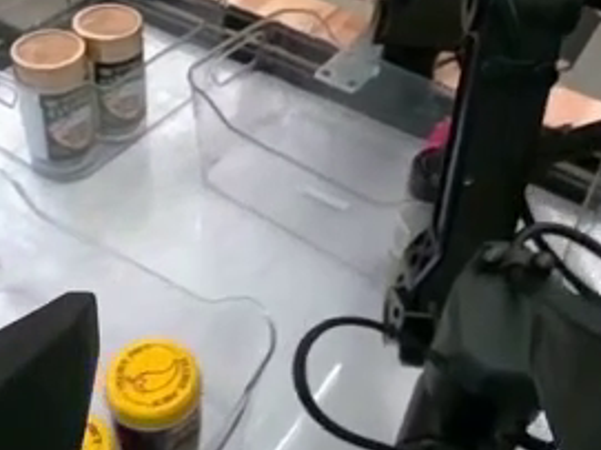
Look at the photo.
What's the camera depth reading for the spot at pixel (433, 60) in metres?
0.699 metres
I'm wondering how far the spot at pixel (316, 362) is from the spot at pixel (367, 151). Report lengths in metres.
0.247 metres
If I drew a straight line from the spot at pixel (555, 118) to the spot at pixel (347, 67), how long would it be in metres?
0.221 metres
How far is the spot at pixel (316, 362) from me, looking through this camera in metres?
0.520 metres
